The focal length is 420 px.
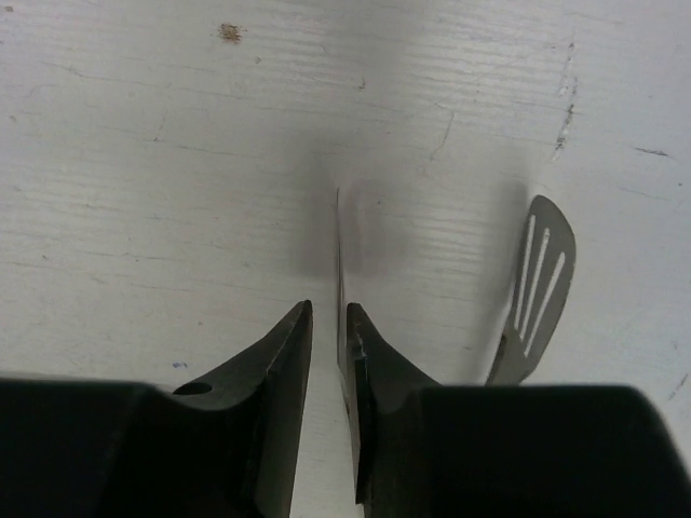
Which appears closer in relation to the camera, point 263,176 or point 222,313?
point 263,176

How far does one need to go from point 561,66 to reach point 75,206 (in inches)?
7.02

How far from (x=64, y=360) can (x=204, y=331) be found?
0.241 feet

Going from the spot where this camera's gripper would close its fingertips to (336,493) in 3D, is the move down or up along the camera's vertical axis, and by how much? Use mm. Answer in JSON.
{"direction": "down", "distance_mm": 110}

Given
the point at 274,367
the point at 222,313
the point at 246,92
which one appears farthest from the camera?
the point at 222,313

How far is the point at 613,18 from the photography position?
0.408ft

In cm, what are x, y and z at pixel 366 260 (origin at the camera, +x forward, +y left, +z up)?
(16.5, -0.8, 0.2)

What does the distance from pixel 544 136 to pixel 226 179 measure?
111 mm

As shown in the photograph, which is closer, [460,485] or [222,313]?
[460,485]

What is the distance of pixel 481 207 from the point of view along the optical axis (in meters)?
0.153

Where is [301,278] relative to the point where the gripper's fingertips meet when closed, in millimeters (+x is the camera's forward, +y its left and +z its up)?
(21, 11, 11)

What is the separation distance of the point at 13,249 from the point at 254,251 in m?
0.100

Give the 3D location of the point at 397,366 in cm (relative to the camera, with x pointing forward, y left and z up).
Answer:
(9.1, -1.1, -2.2)

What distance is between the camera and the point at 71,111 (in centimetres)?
14.4

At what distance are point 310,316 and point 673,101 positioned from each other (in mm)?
135

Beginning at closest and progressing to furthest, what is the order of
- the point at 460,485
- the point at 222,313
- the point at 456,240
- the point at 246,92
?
the point at 460,485
the point at 246,92
the point at 456,240
the point at 222,313

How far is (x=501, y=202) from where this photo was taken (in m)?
0.152

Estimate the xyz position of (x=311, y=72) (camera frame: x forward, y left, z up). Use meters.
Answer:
(0.135, 0.011, 0.062)

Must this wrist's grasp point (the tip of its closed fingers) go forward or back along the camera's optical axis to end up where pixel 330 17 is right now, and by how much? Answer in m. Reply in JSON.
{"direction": "back", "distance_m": 0.022}

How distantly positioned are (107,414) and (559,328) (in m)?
0.180

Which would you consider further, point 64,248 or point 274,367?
point 64,248

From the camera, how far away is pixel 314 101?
0.456 feet

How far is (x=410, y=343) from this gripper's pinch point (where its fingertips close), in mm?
51

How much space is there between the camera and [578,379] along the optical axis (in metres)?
0.188

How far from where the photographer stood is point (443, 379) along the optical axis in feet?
0.627

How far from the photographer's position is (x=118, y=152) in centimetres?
15.0

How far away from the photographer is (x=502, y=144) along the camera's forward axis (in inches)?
5.61
